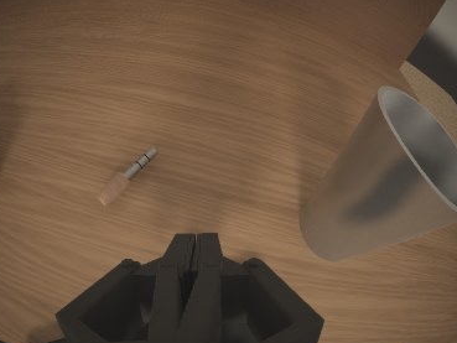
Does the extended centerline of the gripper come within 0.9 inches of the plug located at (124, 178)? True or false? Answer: false
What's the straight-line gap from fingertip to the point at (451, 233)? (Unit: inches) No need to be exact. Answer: roughly 12 inches
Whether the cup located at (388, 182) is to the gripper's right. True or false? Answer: true
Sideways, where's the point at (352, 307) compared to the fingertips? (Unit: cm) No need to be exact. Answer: right: 10 centimeters
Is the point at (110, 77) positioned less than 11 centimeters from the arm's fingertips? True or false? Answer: false
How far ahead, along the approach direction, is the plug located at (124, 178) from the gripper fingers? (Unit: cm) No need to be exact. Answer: roughly 3 centimeters
